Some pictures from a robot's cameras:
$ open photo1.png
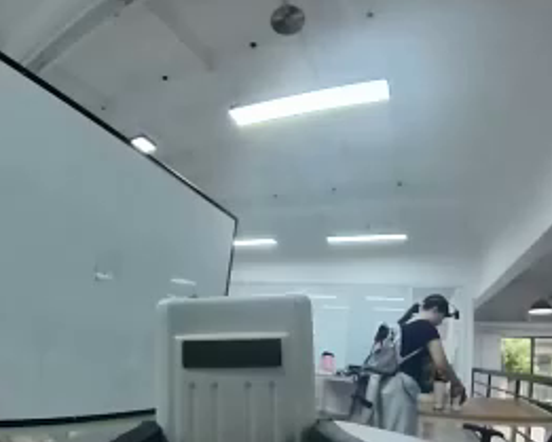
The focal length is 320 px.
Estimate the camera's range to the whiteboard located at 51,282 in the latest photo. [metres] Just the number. 0.73
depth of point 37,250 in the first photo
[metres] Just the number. 0.70
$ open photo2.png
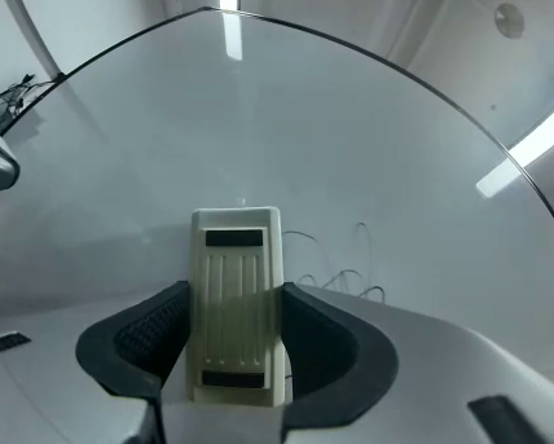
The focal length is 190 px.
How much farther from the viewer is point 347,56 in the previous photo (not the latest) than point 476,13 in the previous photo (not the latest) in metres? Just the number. 0.65
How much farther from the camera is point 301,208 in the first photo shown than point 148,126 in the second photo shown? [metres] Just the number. 5.90
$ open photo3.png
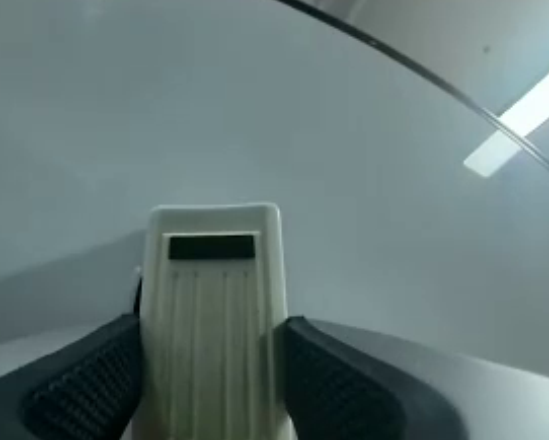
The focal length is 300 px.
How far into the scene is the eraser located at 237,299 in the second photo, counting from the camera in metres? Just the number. 0.10
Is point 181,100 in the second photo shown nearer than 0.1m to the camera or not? Nope
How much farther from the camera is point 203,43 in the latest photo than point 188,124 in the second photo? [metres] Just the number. 0.03
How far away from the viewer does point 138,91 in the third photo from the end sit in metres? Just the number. 3.39
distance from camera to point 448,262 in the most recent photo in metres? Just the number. 0.20
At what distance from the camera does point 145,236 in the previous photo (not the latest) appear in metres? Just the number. 0.13
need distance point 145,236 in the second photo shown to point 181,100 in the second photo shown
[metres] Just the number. 0.16
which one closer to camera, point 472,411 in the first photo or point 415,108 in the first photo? point 472,411 in the first photo
